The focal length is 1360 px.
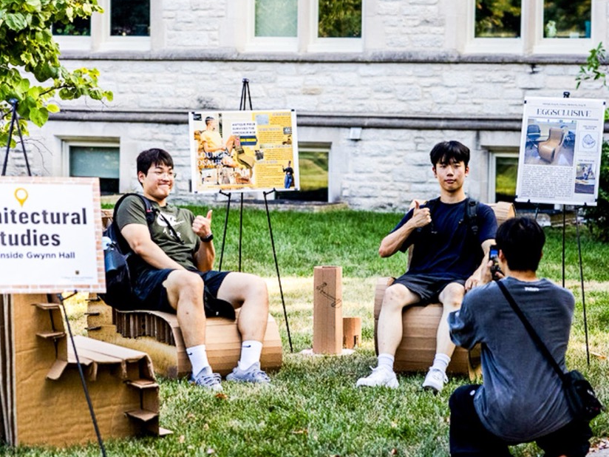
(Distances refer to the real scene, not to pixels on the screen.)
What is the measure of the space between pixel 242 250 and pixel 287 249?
1.70 ft

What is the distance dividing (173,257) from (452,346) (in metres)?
1.92

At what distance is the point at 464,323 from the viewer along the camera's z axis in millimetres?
5845

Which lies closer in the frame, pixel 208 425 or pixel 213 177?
pixel 208 425

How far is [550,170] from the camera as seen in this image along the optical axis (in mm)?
9087

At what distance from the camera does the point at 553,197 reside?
906cm

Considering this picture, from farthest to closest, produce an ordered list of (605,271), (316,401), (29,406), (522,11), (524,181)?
(522,11) → (605,271) → (524,181) → (316,401) → (29,406)

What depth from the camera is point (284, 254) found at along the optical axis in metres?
14.7

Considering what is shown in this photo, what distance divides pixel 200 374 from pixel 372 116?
10856 millimetres

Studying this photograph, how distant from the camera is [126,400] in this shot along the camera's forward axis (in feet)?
21.8

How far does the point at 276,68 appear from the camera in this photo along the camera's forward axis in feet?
61.5

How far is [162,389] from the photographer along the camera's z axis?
783 cm

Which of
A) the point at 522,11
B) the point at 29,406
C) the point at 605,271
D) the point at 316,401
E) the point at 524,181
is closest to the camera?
the point at 29,406

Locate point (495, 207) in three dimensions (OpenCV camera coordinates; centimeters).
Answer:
(131, -14, 932)

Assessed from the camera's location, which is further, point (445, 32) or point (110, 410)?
point (445, 32)

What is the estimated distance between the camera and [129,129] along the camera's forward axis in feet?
63.5

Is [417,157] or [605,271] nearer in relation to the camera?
[605,271]

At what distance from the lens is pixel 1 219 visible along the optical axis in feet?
18.6

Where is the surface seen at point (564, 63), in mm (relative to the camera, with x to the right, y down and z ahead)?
(3403, -2155, 17795)

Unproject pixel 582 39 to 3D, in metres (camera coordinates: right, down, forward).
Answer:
(3.68, -2.51, 18.03)

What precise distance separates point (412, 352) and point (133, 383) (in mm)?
2409

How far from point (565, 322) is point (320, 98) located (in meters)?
13.1

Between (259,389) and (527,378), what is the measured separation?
101 inches
